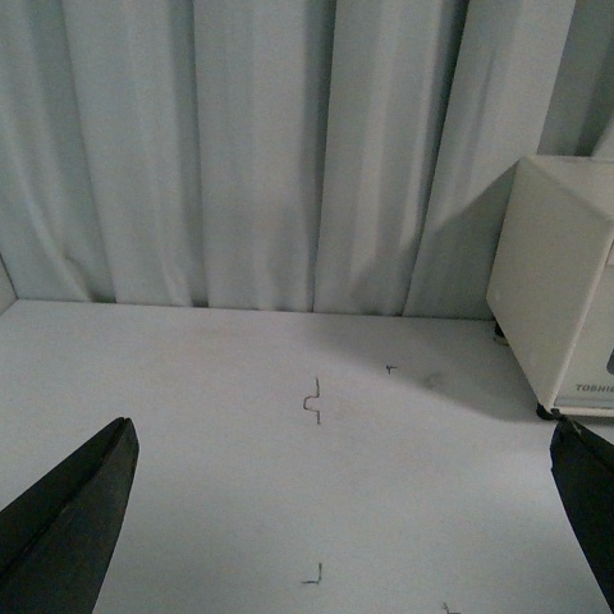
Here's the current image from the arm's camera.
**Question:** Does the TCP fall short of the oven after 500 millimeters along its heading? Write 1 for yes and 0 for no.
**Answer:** 0

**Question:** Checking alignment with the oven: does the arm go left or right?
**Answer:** right

